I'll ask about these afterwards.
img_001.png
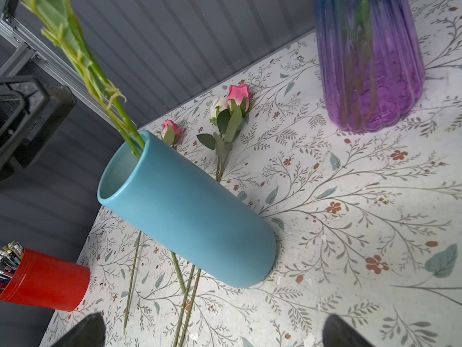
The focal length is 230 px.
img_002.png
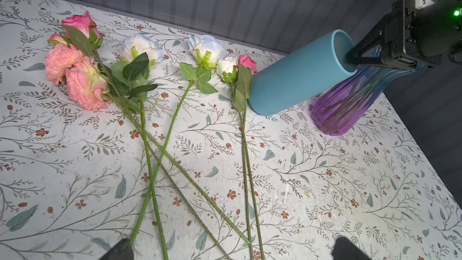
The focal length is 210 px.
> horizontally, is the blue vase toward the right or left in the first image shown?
left
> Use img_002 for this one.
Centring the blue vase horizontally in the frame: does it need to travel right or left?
left
